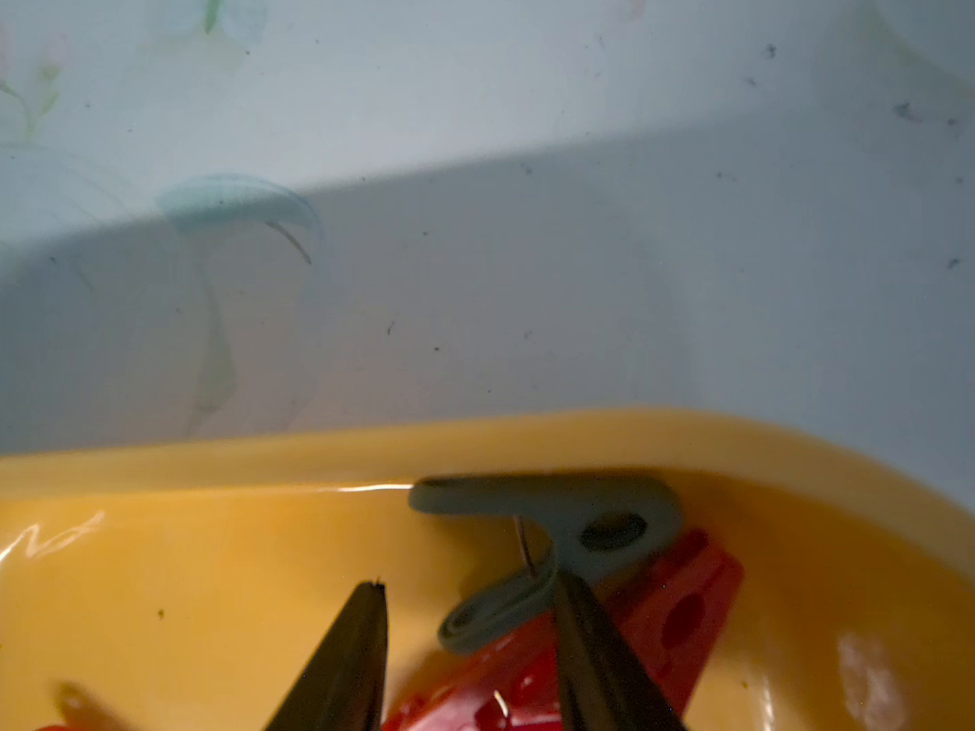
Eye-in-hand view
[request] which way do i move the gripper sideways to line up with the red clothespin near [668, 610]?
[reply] right
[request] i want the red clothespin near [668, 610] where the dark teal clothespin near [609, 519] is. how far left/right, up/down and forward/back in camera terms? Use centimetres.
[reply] left: 1.1 cm, up: 1.6 cm and forward: 0.5 cm
